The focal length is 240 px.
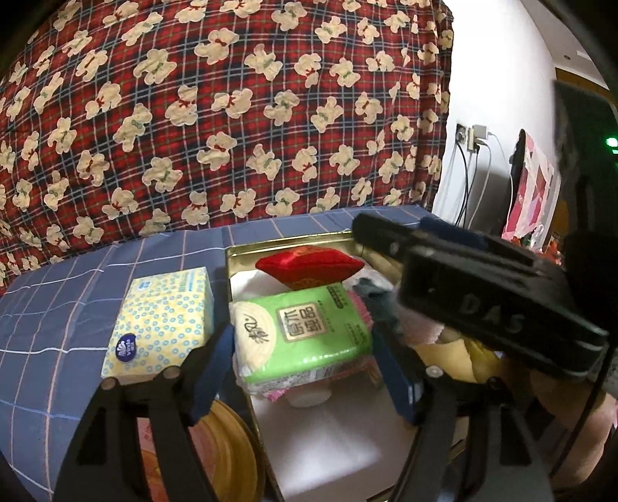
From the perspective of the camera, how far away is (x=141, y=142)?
297 mm

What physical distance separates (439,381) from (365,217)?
0.297ft

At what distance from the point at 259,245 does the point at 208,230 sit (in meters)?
0.195

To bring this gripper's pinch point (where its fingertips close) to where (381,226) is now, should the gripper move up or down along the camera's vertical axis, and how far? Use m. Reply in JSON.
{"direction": "up", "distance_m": 0.054}

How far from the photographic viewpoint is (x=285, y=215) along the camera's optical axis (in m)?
0.511

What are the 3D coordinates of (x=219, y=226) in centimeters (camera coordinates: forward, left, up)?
(47.5, 17.5, 8.1)

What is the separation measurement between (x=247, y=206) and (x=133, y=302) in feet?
1.110

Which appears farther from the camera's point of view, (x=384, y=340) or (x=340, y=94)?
(x=340, y=94)

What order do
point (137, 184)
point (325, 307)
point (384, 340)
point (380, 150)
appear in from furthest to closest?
point (380, 150) > point (137, 184) > point (325, 307) > point (384, 340)

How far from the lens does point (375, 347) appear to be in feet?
0.346

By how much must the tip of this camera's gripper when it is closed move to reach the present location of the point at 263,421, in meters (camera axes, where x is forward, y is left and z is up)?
(0.017, 0.029, -0.083)

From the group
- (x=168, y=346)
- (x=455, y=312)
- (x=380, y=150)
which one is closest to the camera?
(x=455, y=312)

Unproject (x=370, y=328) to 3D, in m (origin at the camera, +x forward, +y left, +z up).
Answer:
(0.115, -0.035, -0.033)

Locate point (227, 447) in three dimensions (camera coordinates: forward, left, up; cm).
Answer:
(9.5, 4.1, -10.0)

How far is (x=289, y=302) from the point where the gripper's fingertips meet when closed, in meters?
0.018

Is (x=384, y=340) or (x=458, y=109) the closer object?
(x=384, y=340)

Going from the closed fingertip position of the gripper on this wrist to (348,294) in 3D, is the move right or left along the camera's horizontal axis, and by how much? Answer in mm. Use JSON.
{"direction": "right", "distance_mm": 26}

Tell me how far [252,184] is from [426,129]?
0.494m

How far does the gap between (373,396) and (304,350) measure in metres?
0.114

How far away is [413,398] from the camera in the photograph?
64 mm

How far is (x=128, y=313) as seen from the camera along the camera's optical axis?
0.170 metres

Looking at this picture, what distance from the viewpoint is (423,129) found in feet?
1.691

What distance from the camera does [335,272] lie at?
189 millimetres

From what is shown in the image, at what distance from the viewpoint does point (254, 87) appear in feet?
1.098

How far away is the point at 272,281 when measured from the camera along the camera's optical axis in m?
0.250

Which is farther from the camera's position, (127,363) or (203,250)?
(203,250)

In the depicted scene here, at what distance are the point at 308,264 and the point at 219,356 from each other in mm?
110
